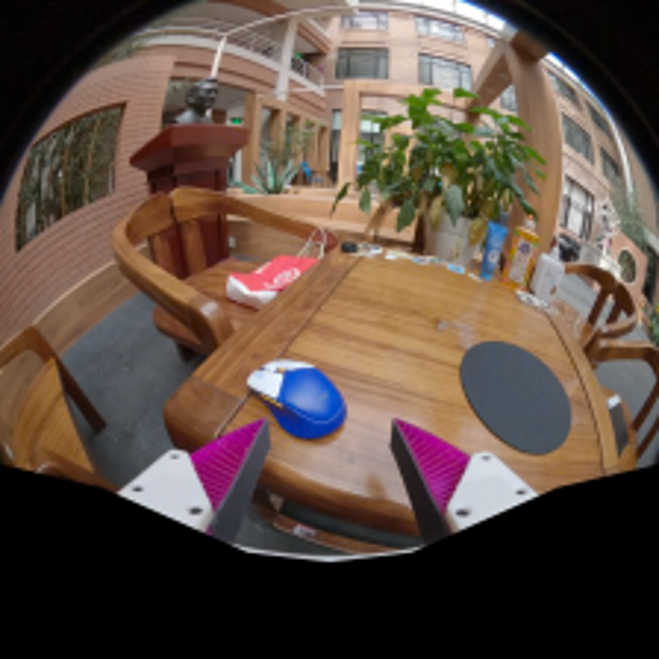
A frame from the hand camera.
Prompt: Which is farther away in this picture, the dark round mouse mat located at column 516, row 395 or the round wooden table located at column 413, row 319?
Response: Probably the round wooden table.

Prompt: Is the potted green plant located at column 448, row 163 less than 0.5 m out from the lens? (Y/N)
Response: N

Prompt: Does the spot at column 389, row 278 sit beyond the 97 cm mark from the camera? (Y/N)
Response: N

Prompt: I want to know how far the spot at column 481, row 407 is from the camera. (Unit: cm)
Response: Depth: 25.6 cm.

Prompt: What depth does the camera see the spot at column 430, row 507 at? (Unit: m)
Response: Looks like 0.070 m.

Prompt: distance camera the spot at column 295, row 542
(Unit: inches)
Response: Roughly 19.4 in.

